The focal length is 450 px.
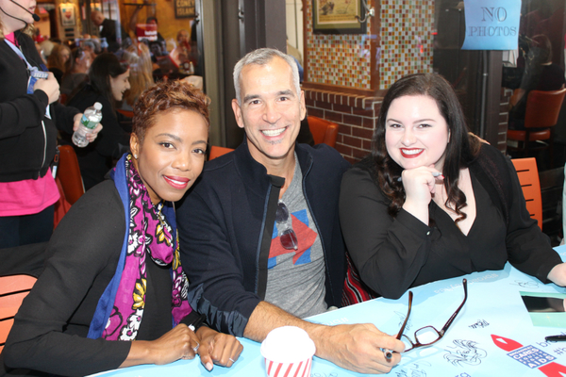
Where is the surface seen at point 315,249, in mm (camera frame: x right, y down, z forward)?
(139, 259, 1917)

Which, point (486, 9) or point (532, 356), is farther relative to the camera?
point (486, 9)

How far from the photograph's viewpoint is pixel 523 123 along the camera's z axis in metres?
3.79

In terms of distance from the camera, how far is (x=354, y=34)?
392 cm

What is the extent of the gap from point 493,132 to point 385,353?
125 inches

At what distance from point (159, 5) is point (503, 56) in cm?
270

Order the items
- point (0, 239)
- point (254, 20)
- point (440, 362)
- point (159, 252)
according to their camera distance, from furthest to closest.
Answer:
point (254, 20), point (0, 239), point (159, 252), point (440, 362)

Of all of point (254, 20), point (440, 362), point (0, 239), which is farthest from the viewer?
point (254, 20)

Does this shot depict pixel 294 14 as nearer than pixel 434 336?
No

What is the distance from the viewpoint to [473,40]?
11.5 feet

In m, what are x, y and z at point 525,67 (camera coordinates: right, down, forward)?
(1.97, -0.98, 3.64)

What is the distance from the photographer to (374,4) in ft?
12.2

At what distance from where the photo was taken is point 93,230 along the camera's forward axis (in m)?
1.31

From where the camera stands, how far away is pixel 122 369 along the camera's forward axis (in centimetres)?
120

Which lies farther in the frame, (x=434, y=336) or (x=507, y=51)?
(x=507, y=51)

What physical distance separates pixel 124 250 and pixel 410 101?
46.8 inches

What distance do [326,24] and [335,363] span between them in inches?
139

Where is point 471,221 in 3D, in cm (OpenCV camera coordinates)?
(75, 13, 180)

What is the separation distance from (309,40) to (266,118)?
9.14 feet

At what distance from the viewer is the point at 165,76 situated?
3453 millimetres

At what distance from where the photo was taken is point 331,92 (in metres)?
4.24

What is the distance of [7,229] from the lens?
7.46 feet

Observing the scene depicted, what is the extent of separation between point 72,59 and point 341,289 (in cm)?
260
